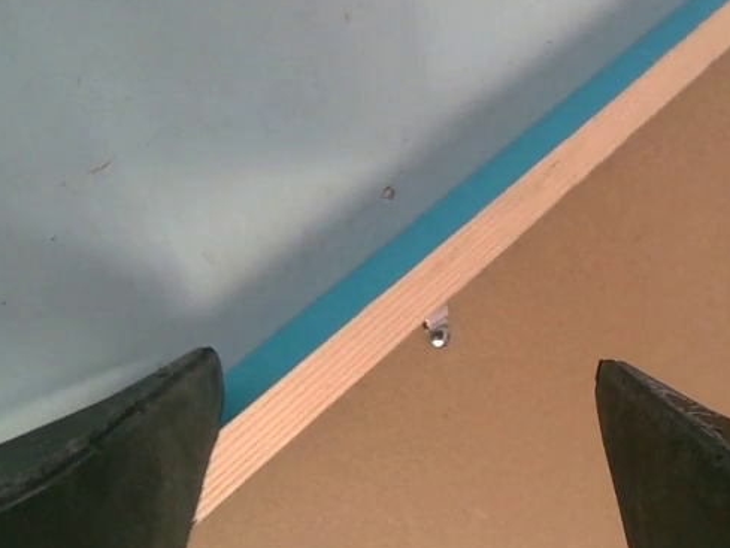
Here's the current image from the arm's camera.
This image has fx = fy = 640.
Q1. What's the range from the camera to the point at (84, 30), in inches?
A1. The point at (84, 30) sits about 5 inches away.

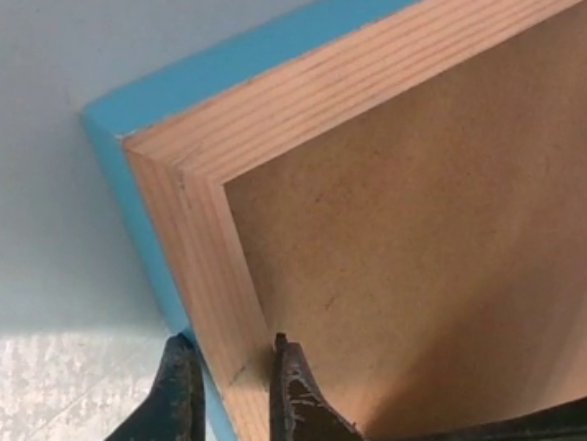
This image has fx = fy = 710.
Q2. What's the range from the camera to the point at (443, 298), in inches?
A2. The point at (443, 298) sits about 7 inches away.

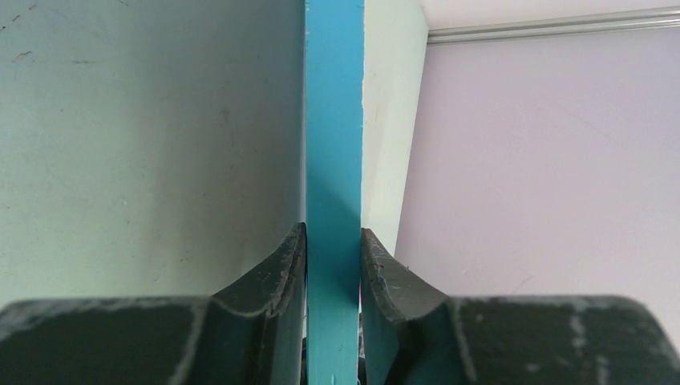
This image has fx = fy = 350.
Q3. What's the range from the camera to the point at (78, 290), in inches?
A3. The point at (78, 290) sits about 9 inches away.

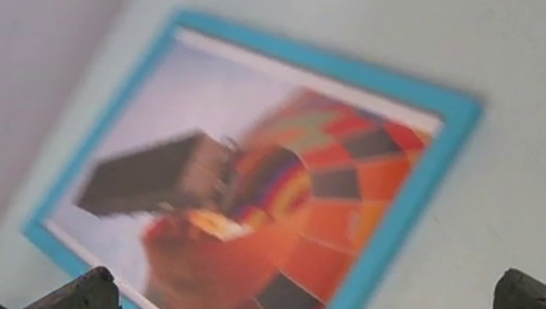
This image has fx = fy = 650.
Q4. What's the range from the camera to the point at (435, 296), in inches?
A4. The point at (435, 296) sits about 20 inches away.

